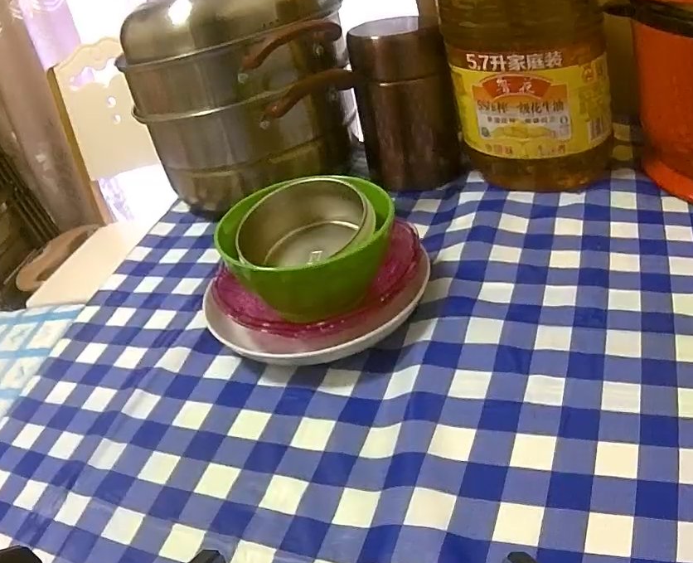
### Could you estimate how far point (396, 461) is from the camera? Round it.
40 cm from the camera.

### Depth of point (674, 497) from the viewer? Round it.
The depth is 32 cm.

### Estimate the extra distance from the camera to point (383, 178) compared with point (317, 460). Round it.
33 cm more distance.

### Check which of point (336, 402) and point (205, 211) is farther from the camera.
That would be point (205, 211).

